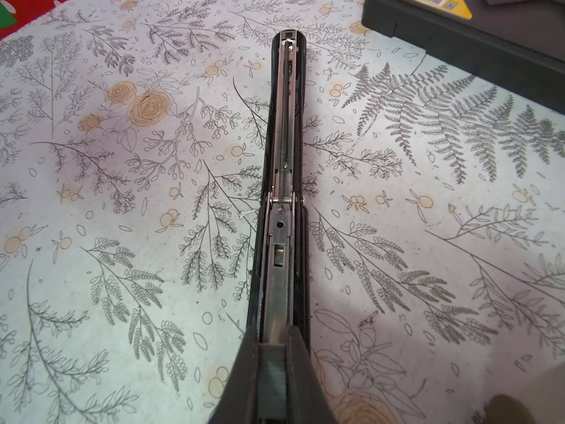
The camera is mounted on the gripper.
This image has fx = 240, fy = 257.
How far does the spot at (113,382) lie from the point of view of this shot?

12.9 cm

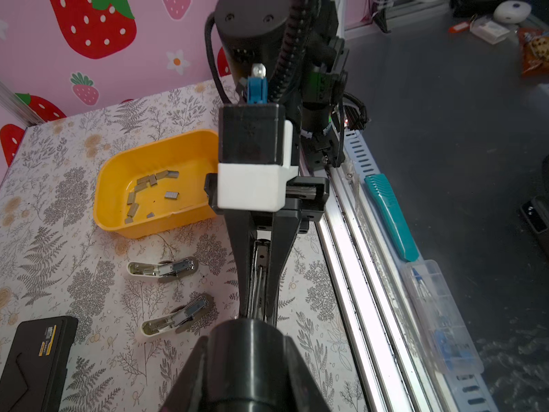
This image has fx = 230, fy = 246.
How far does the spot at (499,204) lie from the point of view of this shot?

40.1 cm

